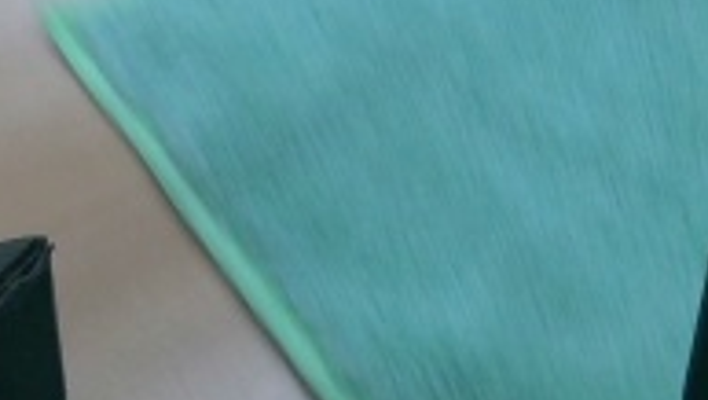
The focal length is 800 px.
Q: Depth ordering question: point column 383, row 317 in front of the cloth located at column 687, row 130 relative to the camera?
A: Yep.
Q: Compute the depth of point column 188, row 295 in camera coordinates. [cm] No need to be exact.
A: ~15 centimeters.
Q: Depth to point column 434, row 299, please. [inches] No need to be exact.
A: ~6 inches.
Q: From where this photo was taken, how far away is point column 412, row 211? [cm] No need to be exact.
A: ~16 centimeters.
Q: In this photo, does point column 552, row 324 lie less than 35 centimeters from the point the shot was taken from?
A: Yep.
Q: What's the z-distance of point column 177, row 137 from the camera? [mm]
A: ~170 millimeters.
